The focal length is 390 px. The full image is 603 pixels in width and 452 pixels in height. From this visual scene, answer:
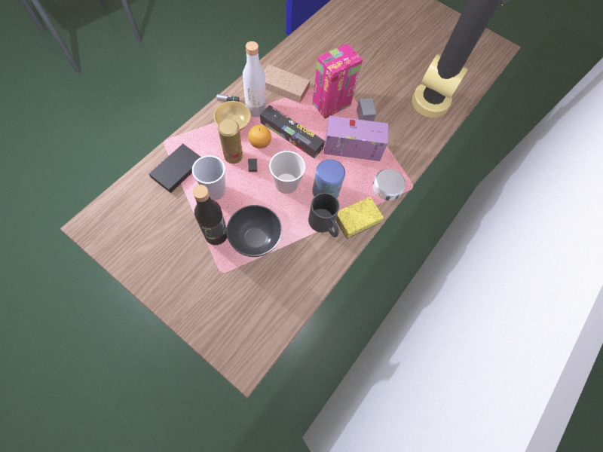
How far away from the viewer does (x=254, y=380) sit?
860 mm

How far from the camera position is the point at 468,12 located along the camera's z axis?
0.880 m

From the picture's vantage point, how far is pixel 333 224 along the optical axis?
93.6 cm

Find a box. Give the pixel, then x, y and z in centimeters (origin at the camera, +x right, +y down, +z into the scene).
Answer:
(292, 131), at (-2.6, -26.6, 108.3)

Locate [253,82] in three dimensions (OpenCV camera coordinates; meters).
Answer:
(-0.126, -0.379, 1.016)

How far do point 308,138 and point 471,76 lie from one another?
62.0cm

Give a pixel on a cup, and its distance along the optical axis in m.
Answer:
[286,171], 1.061 m

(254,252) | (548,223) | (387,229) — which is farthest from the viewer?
(387,229)

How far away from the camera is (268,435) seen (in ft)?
4.795

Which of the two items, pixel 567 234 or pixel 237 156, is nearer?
pixel 567 234

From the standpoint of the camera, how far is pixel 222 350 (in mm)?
881

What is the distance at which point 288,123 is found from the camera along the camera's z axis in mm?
1094

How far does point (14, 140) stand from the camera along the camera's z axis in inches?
74.66

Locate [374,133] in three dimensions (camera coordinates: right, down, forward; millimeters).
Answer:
(198, -249, 1040)

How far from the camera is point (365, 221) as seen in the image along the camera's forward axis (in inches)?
39.12

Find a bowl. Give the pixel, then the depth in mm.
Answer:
(254, 230), 996 mm

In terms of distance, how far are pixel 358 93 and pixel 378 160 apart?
0.254 meters

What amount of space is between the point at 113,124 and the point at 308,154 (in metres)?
1.347

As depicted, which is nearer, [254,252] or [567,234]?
[567,234]

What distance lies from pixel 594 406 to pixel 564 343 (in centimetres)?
166.8
